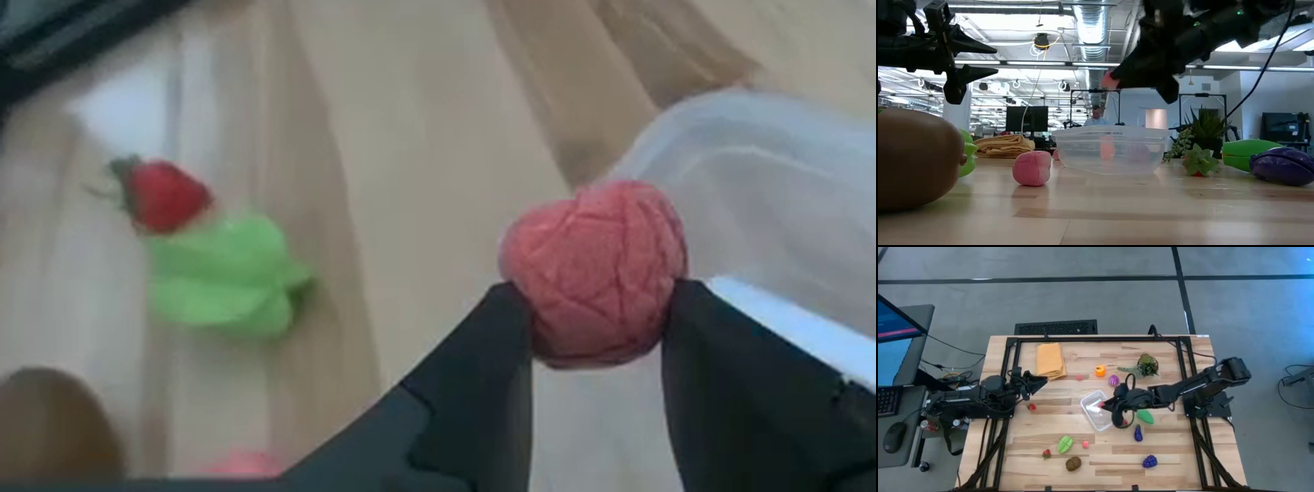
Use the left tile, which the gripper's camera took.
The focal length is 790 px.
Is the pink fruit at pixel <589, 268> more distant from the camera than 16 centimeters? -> no
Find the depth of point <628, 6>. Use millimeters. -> 331 millimeters
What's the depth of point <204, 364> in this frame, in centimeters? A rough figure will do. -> 33 centimeters
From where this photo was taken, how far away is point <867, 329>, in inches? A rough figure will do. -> 8 inches
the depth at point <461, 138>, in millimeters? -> 334 millimeters
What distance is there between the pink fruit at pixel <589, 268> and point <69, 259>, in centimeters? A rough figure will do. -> 38 centimeters
